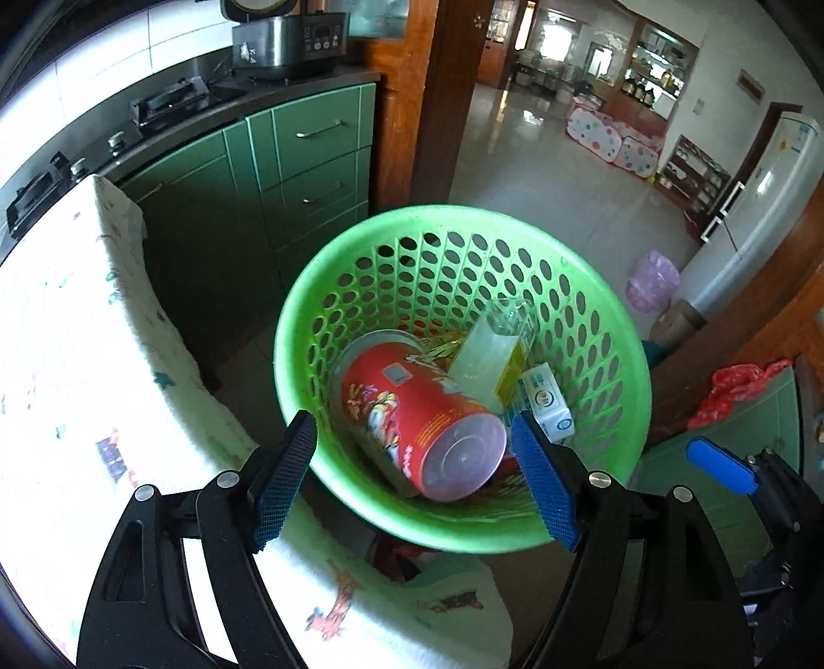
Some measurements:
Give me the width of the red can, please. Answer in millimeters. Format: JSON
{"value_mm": 54}
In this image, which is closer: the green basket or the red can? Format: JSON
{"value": "red can"}
